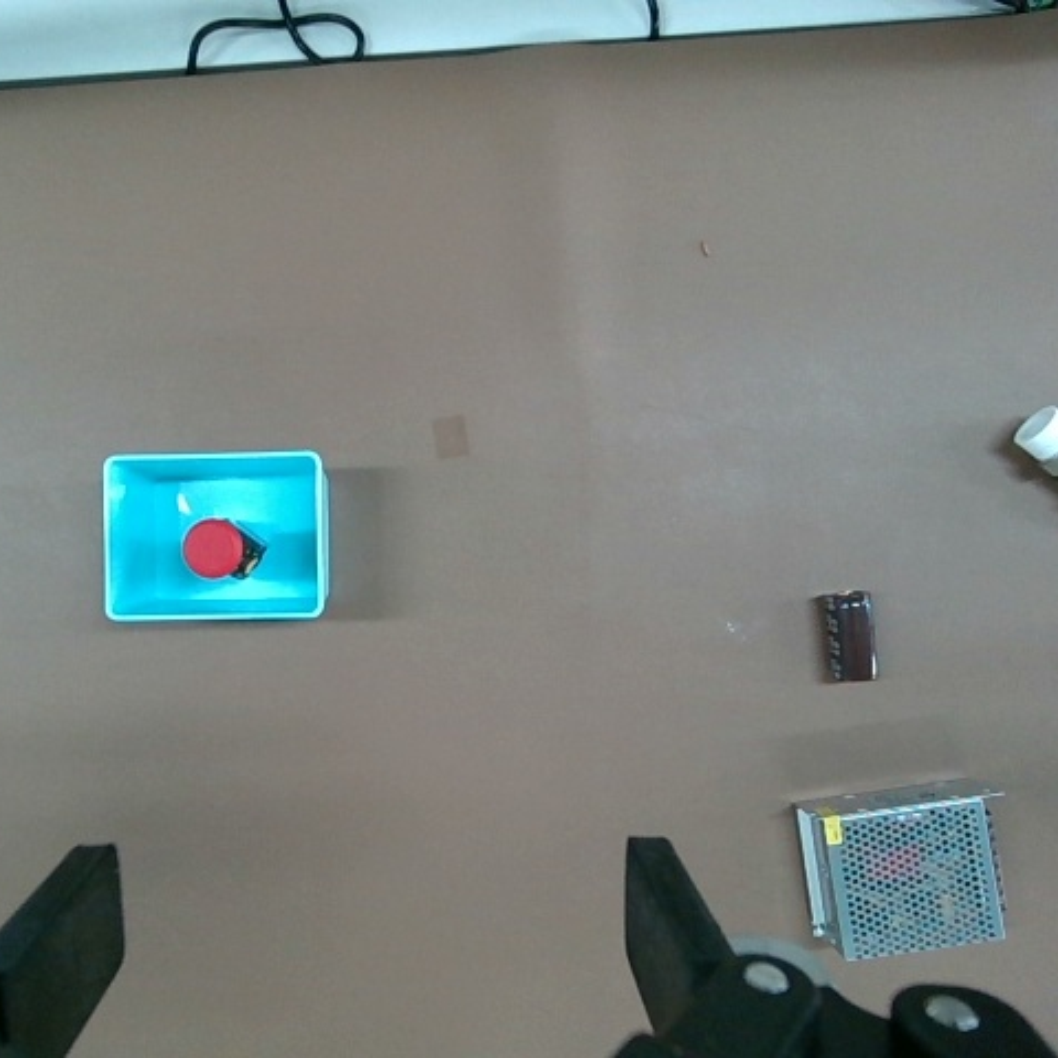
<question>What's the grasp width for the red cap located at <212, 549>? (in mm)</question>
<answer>38</answer>
